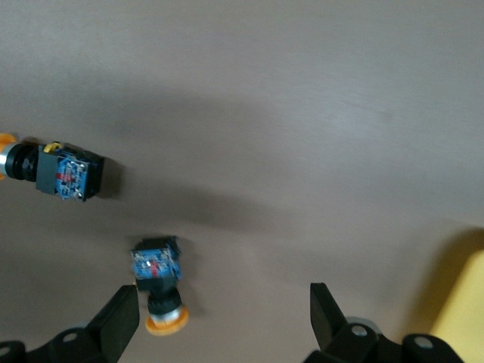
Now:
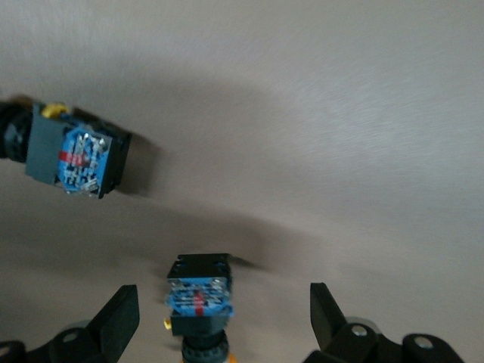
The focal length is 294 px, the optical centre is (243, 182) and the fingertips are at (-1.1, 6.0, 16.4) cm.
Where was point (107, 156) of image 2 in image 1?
[86, 174]
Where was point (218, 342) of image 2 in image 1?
[169, 295]
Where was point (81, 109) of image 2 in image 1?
[69, 144]
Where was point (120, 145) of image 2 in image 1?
[96, 166]
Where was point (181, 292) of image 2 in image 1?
[141, 261]
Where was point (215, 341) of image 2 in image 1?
[168, 295]
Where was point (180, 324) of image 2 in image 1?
[143, 284]
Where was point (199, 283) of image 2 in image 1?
[152, 254]
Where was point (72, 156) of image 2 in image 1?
[64, 175]
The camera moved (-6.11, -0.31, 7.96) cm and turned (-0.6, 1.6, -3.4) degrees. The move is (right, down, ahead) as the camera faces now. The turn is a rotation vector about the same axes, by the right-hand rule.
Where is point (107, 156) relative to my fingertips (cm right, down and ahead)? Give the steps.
Match in image 1: (86, 174)
Lens distortion: small
With the camera's turn undone = (86, 174) rotated by (0.6, -1.6, 3.4) degrees = (76, 161)
Shift in x = 76 - 107 = -31 px
Pixels from centre = 76 - 243 = -167 px
Depth = (focal length · move right - pixels from centre · move ahead) / shift = (294 · (-6.11) - (-167) · 7.96) / (-31) = (-1796.34 - (-1329.32)) / (-31) = -467.02 / (-31) = 15.1 cm
Right of the camera = (x - centre x) · depth / focal length = (107 - 243) · 15.1 / 294 = -7.0 cm
Down from the camera = (y - centre y) · depth / focal length = (156 - 182) · 15.1 / 294 = -1.3 cm
Offset = (right, down, depth) - fingertips = (-7.0, -1.3, 15.1) - (-1.1, 6.0, 16.4) = (-5.9, -7.3, -1.3) cm
If I closed now, would that point be between the fingertips? no
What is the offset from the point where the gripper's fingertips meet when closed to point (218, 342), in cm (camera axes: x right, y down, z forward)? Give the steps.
Match in image 1: (169, 295)
Lens distortion: small
With the camera's turn undone = (169, 295) rotated by (0.6, -1.6, 3.4) degrees = (154, 288)
Shift in x = 154 - 218 = -64 px
Pixels from centre = 154 - 243 = -89 px
Depth = (focal length · move right - pixels from centre · move ahead) / shift = (294 · (-6.11) - (-89) · 7.96) / (-64) = (-1796.34 - (-708.44)) / (-64) = -1087.9 / (-64) = 17.0 cm
Right of the camera = (x - centre x) · depth / focal length = (218 - 243) · 17.0 / 294 = -1.4 cm
Down from the camera = (y - centre y) · depth / focal length = (342 - 182) · 17.0 / 294 = 9.3 cm
Offset = (right, down, depth) - fingertips = (-1.4, 9.3, 17.0) - (-1.1, 6.0, 16.4) = (-0.3, 3.3, 0.6) cm
If I closed now, would that point be between the fingertips? no
